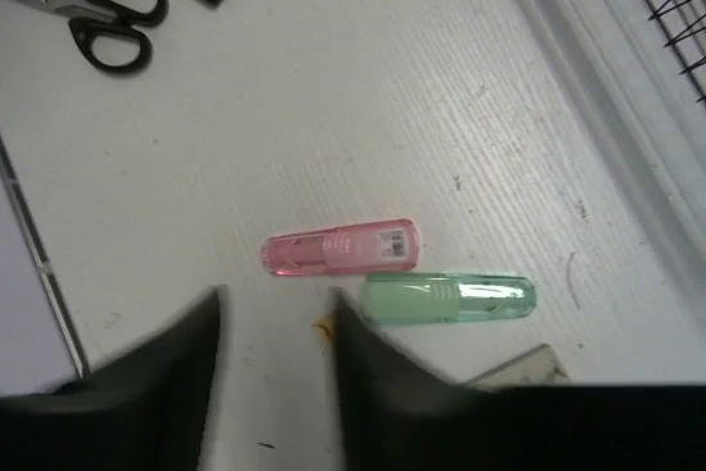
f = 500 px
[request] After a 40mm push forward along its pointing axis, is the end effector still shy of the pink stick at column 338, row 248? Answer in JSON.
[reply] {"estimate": true}
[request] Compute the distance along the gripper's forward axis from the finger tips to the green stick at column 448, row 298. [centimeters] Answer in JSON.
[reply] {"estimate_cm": 5.5}
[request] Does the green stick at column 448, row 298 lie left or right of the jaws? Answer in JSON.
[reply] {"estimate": "right"}
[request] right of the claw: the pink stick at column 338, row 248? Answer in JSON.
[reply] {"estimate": true}
